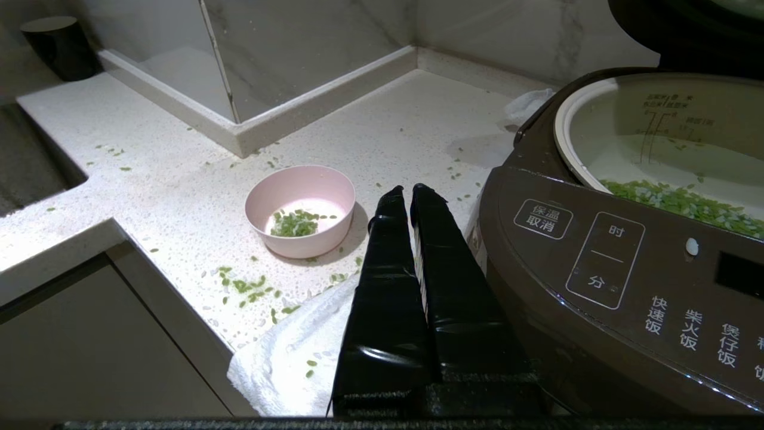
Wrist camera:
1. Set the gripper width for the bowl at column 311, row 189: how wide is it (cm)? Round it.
Roughly 12 centimeters.
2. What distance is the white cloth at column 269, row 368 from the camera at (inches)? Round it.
Roughly 12 inches.
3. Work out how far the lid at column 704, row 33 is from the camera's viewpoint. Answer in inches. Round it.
Roughly 12 inches.
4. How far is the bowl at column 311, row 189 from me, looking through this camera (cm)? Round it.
Roughly 46 centimeters.
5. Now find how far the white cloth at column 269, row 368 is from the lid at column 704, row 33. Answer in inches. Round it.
Roughly 17 inches.
